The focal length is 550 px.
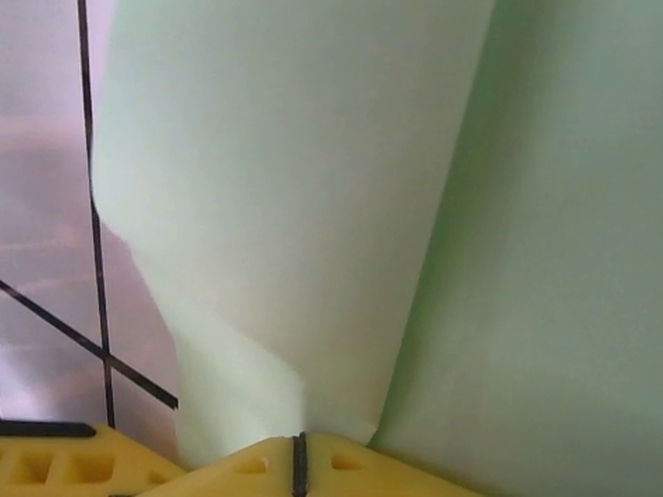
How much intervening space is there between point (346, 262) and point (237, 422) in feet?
0.152

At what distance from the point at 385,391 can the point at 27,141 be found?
127mm

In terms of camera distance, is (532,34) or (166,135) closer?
(532,34)

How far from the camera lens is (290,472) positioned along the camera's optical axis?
0.075 metres

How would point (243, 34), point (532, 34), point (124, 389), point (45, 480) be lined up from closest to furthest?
point (532, 34)
point (243, 34)
point (45, 480)
point (124, 389)

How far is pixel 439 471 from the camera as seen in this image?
3.15 inches

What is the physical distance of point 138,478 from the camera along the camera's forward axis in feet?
0.369

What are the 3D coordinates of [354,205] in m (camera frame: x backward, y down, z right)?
(-0.080, -0.006, 0.003)

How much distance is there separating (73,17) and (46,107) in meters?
0.028

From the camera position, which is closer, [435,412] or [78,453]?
[435,412]

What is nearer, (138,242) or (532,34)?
(532,34)

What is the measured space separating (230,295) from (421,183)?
0.045 metres

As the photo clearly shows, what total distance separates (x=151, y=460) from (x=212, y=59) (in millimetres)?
86

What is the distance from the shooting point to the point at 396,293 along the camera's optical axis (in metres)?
0.079

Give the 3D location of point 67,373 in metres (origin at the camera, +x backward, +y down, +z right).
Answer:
(-0.163, 0.039, -0.082)

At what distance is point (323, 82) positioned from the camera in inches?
3.14

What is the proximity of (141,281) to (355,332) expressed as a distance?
62mm

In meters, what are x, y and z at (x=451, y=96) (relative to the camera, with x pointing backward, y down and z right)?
(-0.069, -0.018, 0.015)

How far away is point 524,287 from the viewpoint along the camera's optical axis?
67mm

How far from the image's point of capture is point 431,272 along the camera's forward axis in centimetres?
7.5

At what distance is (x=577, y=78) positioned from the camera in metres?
0.060

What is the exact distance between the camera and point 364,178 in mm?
78

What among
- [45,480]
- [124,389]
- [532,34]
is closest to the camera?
[532,34]
